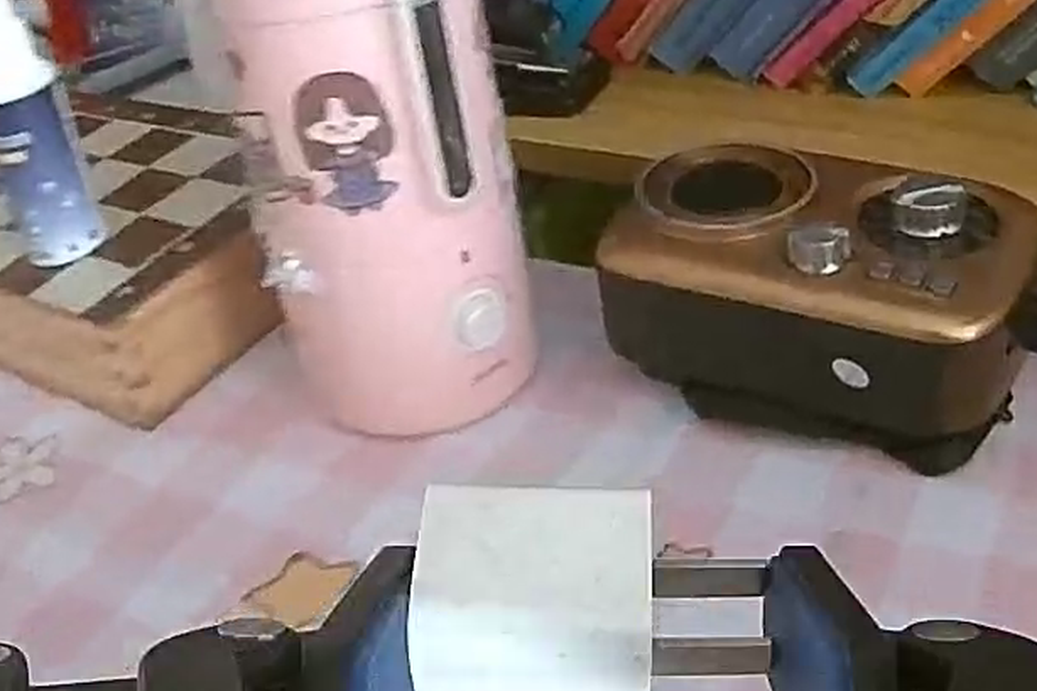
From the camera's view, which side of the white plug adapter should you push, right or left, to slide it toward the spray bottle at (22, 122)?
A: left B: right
B
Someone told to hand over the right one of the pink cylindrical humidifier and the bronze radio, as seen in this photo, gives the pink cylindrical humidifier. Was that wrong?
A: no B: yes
B
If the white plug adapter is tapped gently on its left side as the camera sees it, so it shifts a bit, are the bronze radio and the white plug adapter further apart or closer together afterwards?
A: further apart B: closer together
B
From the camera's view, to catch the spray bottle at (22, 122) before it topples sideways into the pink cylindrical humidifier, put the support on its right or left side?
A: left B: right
B
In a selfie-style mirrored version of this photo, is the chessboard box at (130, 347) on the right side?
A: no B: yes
B
